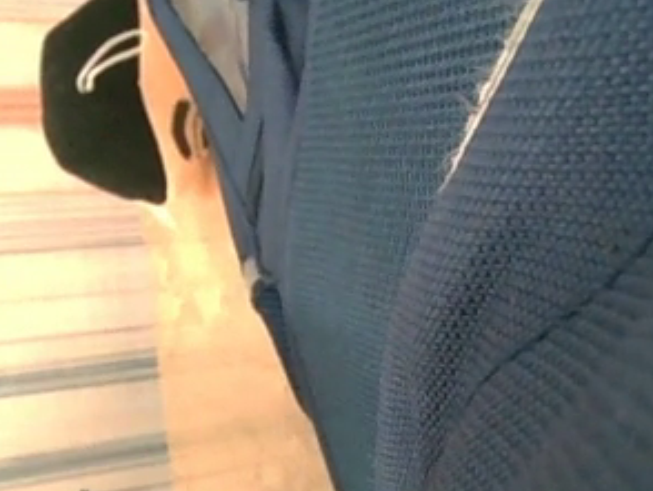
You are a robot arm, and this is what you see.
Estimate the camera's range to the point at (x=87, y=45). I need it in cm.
about 46.3 centimetres
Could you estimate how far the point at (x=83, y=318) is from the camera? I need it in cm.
about 73.5 centimetres
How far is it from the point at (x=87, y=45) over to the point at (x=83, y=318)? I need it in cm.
about 32.7 centimetres
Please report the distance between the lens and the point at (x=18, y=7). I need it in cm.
about 72.8 centimetres
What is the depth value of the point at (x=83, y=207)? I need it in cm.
about 74.1 centimetres
